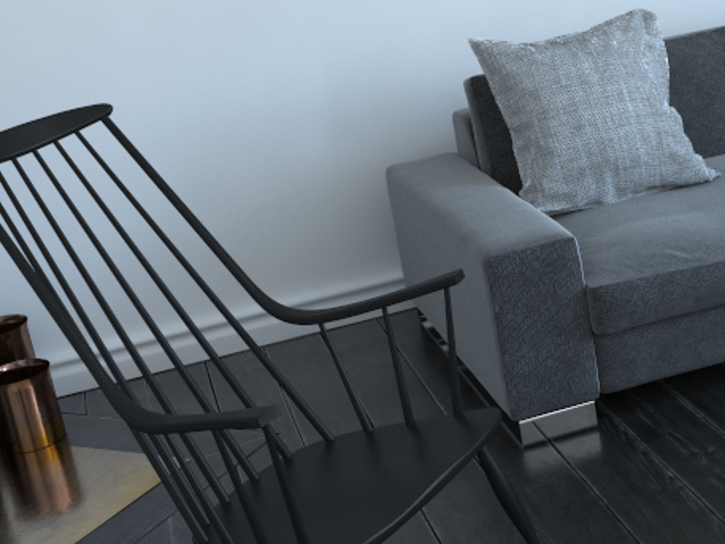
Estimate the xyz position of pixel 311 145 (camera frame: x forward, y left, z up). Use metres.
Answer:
(4.09, 0.14, 0.37)

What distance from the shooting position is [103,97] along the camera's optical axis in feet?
12.9

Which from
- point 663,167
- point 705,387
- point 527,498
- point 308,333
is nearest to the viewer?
point 527,498

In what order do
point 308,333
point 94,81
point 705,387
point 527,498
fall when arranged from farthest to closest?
point 308,333 → point 94,81 → point 705,387 → point 527,498

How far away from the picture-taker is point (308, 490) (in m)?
2.42

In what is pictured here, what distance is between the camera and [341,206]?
4.16m

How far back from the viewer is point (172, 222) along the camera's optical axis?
160 inches

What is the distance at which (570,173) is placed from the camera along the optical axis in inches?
138

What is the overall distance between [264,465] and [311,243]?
94 centimetres

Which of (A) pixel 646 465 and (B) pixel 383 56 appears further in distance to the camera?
(B) pixel 383 56

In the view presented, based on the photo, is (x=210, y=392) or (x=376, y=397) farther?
(x=210, y=392)

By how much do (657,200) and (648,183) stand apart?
0.06 metres

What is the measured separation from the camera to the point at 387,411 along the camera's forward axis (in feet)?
11.7

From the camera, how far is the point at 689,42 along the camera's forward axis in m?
3.87

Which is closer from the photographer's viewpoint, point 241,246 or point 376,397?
point 376,397

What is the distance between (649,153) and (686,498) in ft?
3.43

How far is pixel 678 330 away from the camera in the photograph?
3199mm

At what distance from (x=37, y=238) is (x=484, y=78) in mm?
1643

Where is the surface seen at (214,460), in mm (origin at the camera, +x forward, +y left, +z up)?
(3493, 355, -460)

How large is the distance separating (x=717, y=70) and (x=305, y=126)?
1.19m

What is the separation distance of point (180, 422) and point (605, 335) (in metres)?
1.28

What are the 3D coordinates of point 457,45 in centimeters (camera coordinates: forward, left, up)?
(410, -28, 67)

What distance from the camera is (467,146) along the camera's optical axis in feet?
12.8
